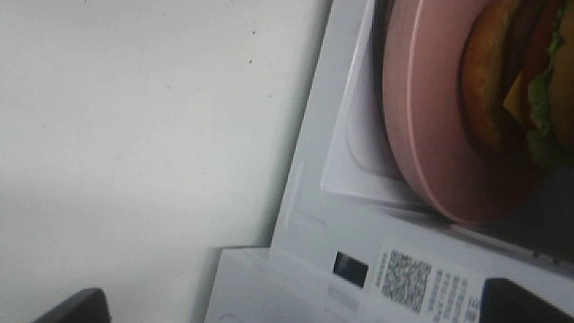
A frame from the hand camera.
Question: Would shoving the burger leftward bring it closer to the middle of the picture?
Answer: Yes

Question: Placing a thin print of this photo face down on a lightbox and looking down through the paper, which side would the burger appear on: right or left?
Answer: Left

